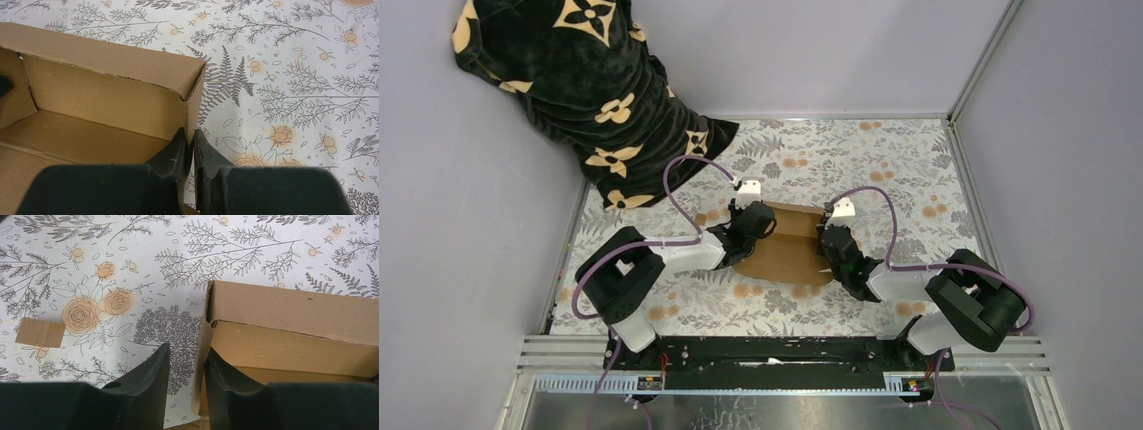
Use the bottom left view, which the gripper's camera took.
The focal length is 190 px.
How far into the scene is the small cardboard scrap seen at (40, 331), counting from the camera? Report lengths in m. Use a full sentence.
From the lens, the small cardboard scrap seen at (40, 331) is about 0.174 meters away.
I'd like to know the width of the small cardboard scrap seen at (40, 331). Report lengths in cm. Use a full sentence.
Side to side, the width of the small cardboard scrap seen at (40, 331) is about 2.4 centimeters.
